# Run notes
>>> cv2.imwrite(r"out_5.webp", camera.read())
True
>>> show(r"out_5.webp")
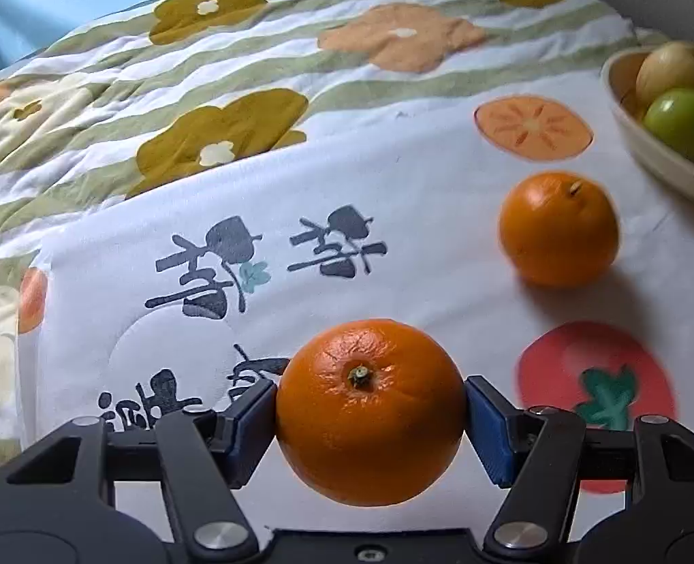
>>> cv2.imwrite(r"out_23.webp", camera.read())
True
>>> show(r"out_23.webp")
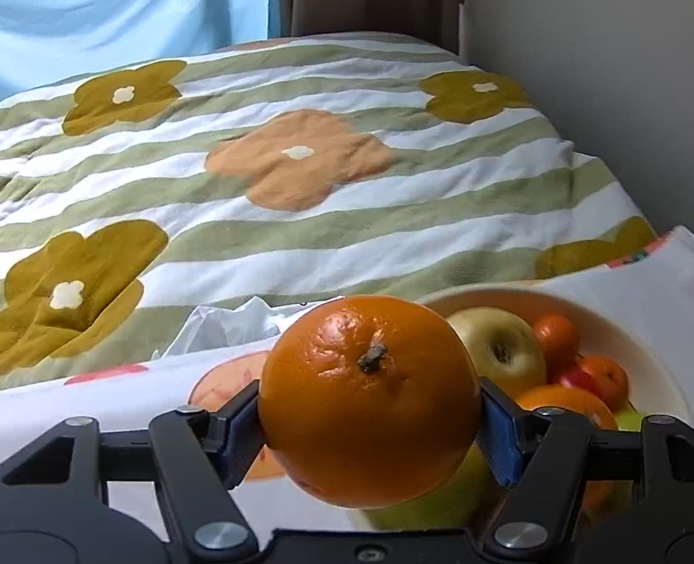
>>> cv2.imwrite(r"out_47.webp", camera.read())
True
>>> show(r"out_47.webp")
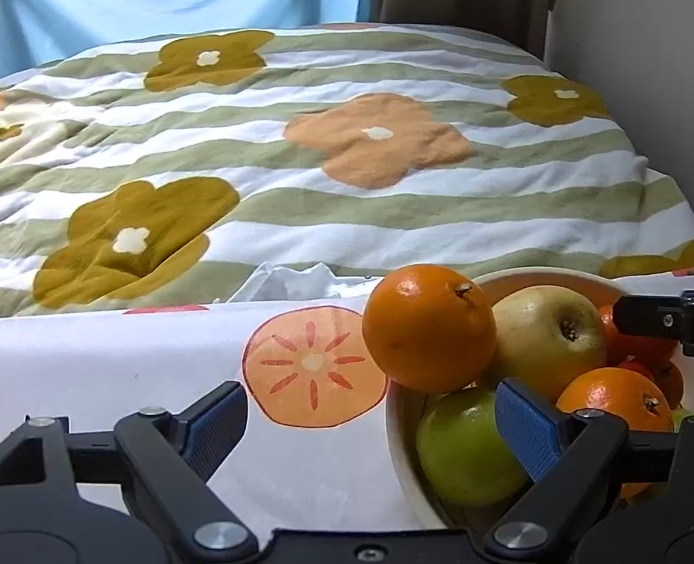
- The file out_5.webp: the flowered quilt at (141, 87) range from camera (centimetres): 81.3
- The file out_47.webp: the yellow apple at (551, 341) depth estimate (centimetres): 21.8
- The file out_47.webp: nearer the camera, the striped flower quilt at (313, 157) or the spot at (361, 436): spot at (361, 436)
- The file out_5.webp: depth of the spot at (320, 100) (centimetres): 68.4
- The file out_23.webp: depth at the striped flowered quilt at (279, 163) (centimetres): 77.1
